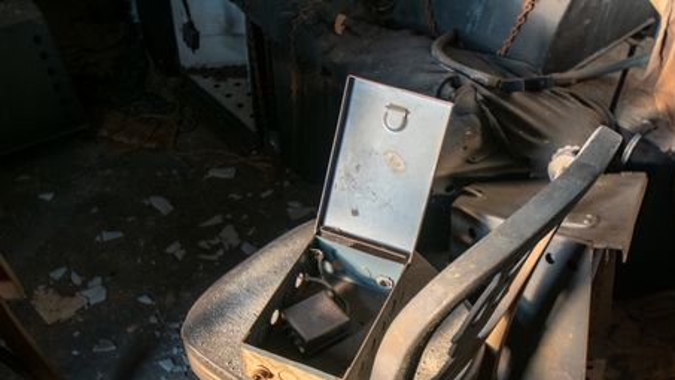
At what distance from the camera does the open lockbox lid at (382, 164) appear (feet)?
Answer:
4.6 feet
Measure the open lockbox lid at (382, 164) for me, longest side. (Unit: feet)
Answer:
0.7 feet
Not the length, the width: how wide is the open lockbox lid at (382, 164) (feet)?
Answer:
0.5 feet
Compute the depth of the metal lockbox at (353, 248) in camera coordinates. (Unit: feet)
Answer:
4.7 feet
distance the open lockbox lid at (382, 164) and the metal lockbox at (353, 248)
(Unit: feet)
Answer:
0.4 feet
